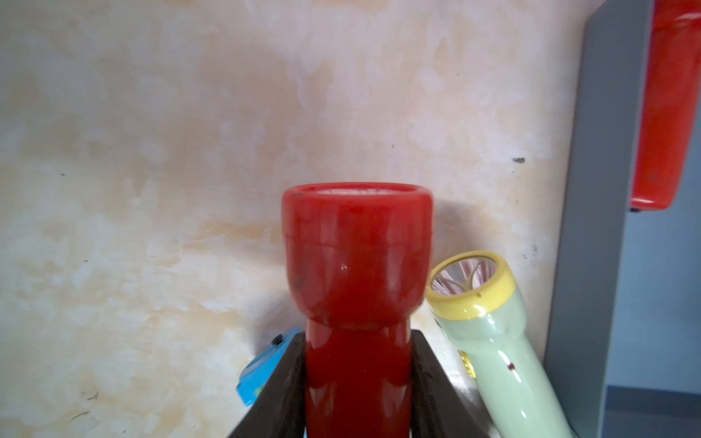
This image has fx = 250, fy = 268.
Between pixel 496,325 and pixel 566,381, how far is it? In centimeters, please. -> Approximately 8.1 cm.
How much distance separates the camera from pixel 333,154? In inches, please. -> Approximately 5.7 in.
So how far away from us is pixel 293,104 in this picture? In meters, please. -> Approximately 0.143 m.
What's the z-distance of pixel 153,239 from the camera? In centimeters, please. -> Approximately 14.0 cm.
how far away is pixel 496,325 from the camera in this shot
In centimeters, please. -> Approximately 10.7 cm.
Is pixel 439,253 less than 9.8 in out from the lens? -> Yep.
